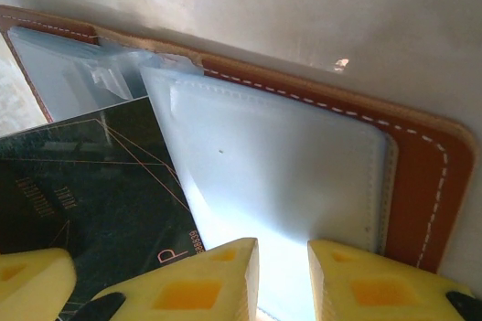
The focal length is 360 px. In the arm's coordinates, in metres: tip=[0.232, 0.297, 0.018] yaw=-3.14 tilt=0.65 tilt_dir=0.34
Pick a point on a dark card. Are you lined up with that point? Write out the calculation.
Dark card: pixel (92, 170)
Going straight down, the gripper lands at: (292, 247)
Offset right in the image ≈ -0.055 m
Offset up in the image ≈ 0.012 m
Image right, in the arm's axes = (cos(yaw), sin(yaw)) = (cos(-3.14), sin(-3.14)) = (-1.000, -0.002)
Image up, in the arm's axes = (-sin(yaw), cos(yaw)) = (0.002, -1.000)
Move = offset right × image right + offset up × image up = -0.055 × (-1.000, -0.002) + 0.012 × (0.002, -1.000) = (0.055, -0.012) m
Target = tip + move = (0.232, 0.297) + (0.055, -0.012) = (0.287, 0.285) m
Distance to move = √(0.055² + (-0.012)²) = 0.056 m
Lined up (within 0.02 m)? 0.056 ≥ 0.02, so no
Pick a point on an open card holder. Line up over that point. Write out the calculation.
Open card holder: pixel (423, 170)
Going straight down, the gripper lands at: (292, 247)
Offset right in the image ≈ 0.024 m
Offset up in the image ≈ 0.039 m
Image right, in the arm's axes = (cos(yaw), sin(yaw)) = (cos(-3.14), sin(-3.14)) = (-1.000, -0.002)
Image up, in the arm's axes = (-sin(yaw), cos(yaw)) = (0.002, -1.000)
Move = offset right × image right + offset up × image up = 0.024 × (-1.000, -0.002) + 0.039 × (0.002, -1.000) = (-0.024, -0.039) m
Target = tip + move = (0.232, 0.297) + (-0.024, -0.039) = (0.208, 0.258) m
Distance to move = √((-0.024)² + (-0.039)²) = 0.046 m
Already lined up (within 0.02 m)? 0.046 ≥ 0.02, so no
